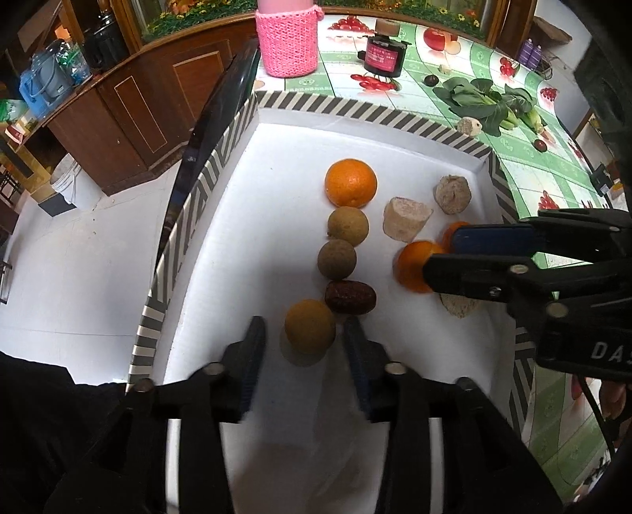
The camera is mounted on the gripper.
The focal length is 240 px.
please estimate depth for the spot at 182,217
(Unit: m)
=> 0.118 m.
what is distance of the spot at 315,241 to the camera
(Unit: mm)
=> 154 mm.
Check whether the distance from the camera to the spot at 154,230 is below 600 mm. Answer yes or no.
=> No.
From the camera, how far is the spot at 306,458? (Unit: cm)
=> 10.5 cm.
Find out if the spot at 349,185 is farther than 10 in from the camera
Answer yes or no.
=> No.
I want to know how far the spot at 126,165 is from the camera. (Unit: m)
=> 1.026 m.
